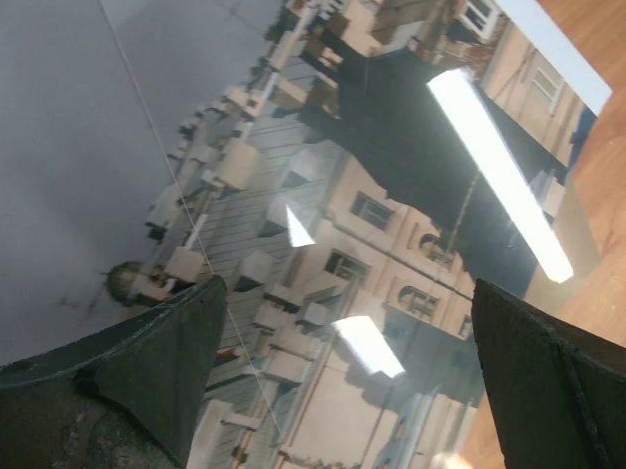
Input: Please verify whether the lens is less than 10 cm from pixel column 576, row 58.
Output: No
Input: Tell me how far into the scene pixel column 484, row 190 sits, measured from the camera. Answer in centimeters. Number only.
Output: 20.2
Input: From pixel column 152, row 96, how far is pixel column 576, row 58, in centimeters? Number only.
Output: 20.7
